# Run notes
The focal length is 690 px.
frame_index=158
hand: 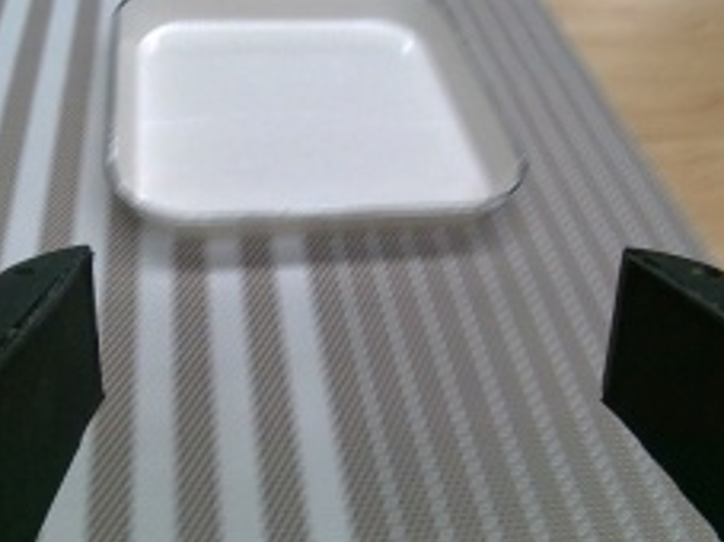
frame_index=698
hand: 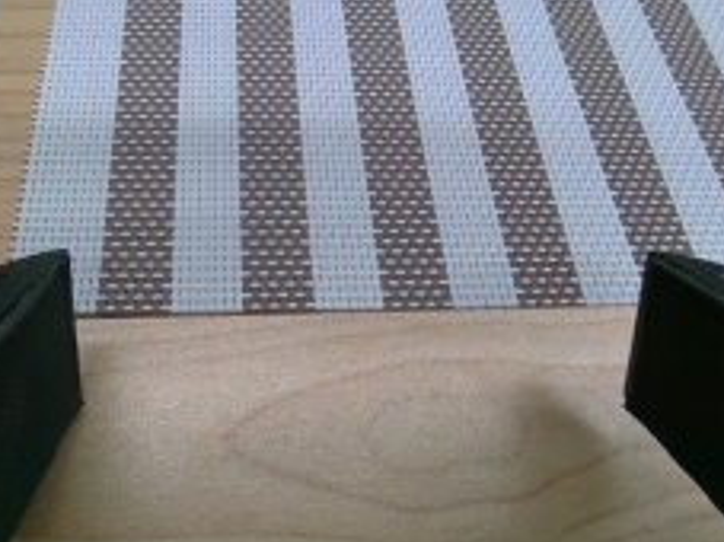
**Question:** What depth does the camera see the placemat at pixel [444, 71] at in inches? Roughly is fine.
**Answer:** Judging by eye, the placemat at pixel [444, 71] is 6 in from the camera.

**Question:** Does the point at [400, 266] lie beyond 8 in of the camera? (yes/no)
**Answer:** No

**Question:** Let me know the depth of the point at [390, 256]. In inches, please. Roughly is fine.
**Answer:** The camera is separated from the point at [390, 256] by 5 in.

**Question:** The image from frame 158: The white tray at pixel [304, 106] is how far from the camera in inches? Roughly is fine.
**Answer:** The z-distance from the camera to the white tray at pixel [304, 106] is 11 in.

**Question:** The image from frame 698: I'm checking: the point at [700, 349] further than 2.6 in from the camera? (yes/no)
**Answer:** Yes

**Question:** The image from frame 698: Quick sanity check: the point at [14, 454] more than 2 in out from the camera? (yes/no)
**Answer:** Yes

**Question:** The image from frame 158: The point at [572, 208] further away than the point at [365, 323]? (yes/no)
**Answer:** Yes

